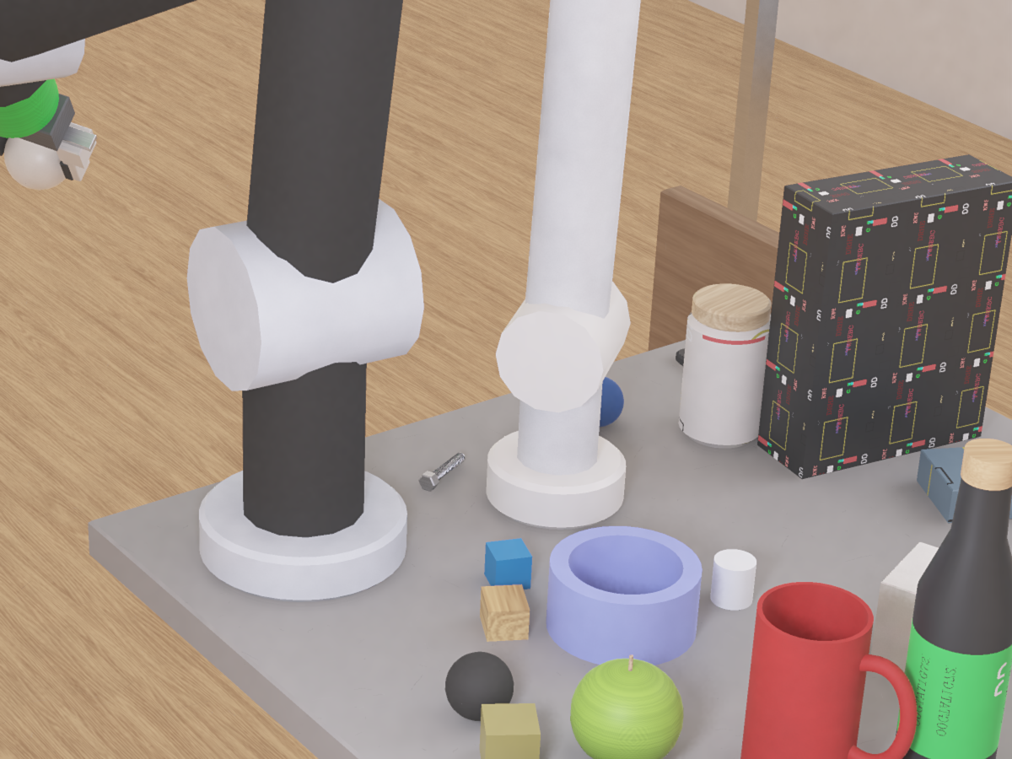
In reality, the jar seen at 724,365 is 6 cm wide.
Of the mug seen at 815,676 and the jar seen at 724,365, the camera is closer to the mug.
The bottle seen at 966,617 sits 129 cm from the camera.
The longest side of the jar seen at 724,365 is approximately 12 cm.
